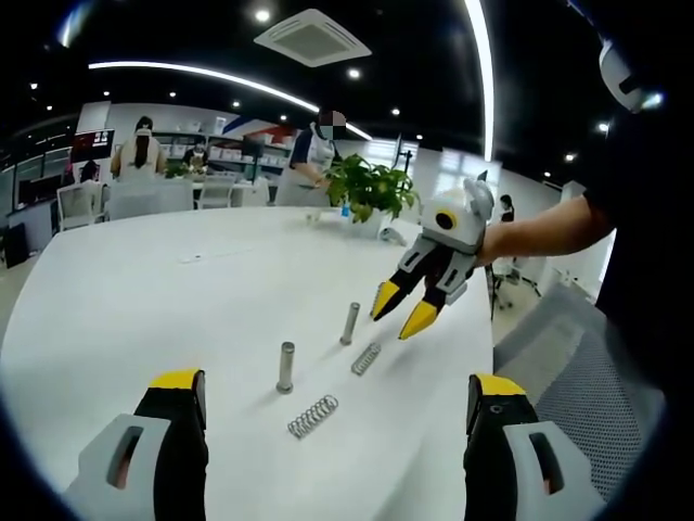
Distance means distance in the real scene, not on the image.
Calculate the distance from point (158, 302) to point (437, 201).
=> Roughly 40.4 centimeters
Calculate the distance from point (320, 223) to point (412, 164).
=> Roughly 471.0 centimeters
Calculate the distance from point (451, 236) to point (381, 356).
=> Roughly 17.1 centimeters
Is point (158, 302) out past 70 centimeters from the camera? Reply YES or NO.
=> NO
